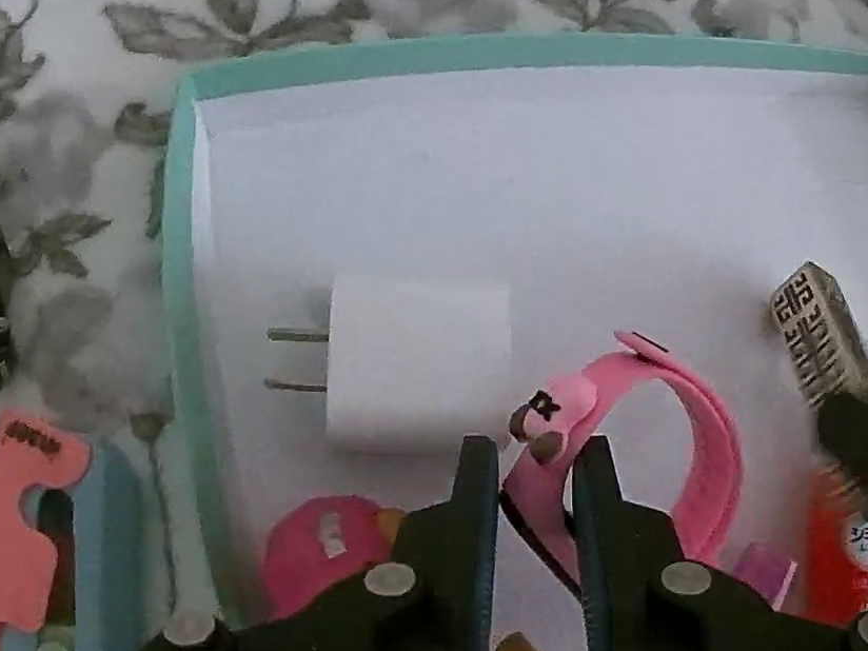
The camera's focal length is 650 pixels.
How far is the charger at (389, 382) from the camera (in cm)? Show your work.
Real size ≈ 4.0 cm
Opposite edges: (387, 451), (393, 277)
Apparent size = √((393 - 387)² + (451 - 277)²) = 174 px
Depth = focal length × real size / apparent size = 650 × 4.0 / 174 = 14.9 cm
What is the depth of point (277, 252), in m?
0.169
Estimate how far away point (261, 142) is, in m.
0.177
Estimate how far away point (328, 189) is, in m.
0.179
